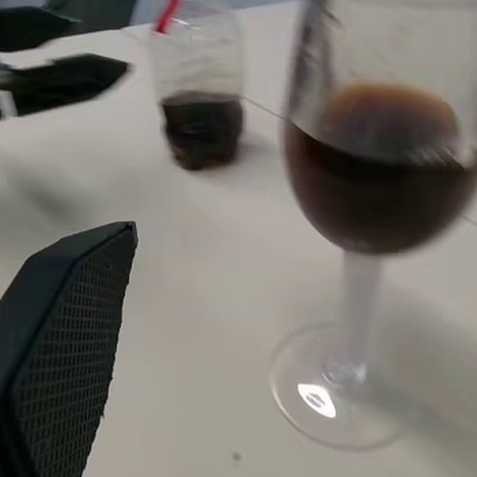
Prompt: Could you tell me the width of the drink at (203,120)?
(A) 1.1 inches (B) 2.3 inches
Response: B

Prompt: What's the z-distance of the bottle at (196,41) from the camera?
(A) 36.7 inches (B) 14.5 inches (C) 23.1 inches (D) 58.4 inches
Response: B

